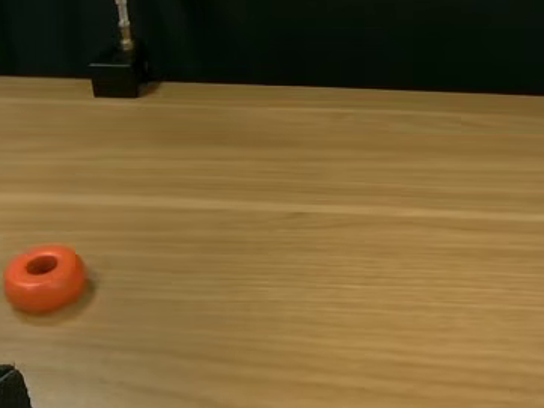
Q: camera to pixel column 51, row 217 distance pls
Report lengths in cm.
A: about 41.5 cm
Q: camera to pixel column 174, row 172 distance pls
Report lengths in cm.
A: about 46.6 cm
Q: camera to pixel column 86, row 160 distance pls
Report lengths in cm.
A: about 48.3 cm
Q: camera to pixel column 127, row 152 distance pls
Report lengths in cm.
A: about 49.4 cm
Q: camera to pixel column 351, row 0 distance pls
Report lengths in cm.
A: about 65.8 cm
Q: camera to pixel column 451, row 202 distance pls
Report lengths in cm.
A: about 42.3 cm
